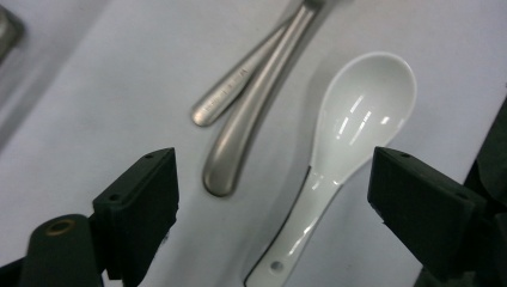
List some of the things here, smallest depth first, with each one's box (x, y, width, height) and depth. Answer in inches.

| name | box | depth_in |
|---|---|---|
| metal object | [0, 148, 178, 139] | 3.1 |
| metal object | [203, 0, 119, 196] | 5.4 |
| white ceramic spoon | [245, 53, 171, 234] | 5.4 |
| metal object | [191, 22, 97, 105] | 5.5 |

